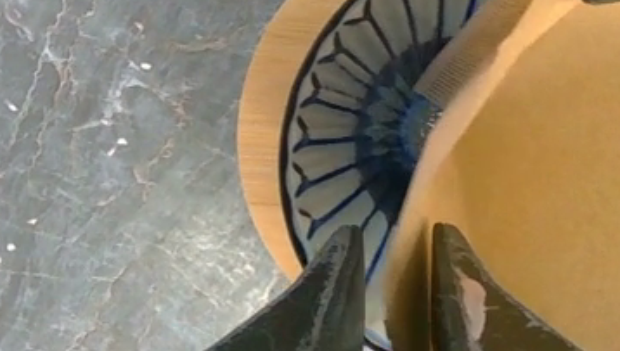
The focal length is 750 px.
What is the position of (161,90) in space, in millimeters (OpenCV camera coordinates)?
(-57, -34, 305)

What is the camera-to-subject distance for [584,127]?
13.8cm

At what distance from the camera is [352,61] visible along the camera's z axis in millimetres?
186

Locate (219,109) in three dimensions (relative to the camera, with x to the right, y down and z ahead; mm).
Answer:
(-35, -26, 306)

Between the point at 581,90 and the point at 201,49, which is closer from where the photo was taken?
the point at 581,90

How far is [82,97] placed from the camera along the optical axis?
0.31 m

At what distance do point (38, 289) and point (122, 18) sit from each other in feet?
0.37

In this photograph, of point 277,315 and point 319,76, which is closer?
point 277,315

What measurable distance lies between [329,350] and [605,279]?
0.08 m

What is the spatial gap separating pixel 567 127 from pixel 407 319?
1.87 inches

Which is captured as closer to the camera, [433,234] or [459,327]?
[459,327]

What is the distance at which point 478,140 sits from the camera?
0.465 ft

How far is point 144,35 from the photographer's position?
0.30 metres

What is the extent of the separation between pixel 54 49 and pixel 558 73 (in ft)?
0.73

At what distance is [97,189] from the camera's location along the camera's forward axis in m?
0.31

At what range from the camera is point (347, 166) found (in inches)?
7.41

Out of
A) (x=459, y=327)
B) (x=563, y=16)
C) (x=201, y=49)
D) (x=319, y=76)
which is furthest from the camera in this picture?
(x=201, y=49)

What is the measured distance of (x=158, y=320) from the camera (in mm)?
319

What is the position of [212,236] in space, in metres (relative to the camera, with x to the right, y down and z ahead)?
(-0.039, 0.025, 0.314)

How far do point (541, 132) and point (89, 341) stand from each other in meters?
0.24

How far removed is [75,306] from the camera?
31.8cm

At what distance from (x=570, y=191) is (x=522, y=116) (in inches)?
0.73

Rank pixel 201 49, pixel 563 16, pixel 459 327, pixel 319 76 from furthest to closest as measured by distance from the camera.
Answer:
pixel 201 49, pixel 319 76, pixel 563 16, pixel 459 327
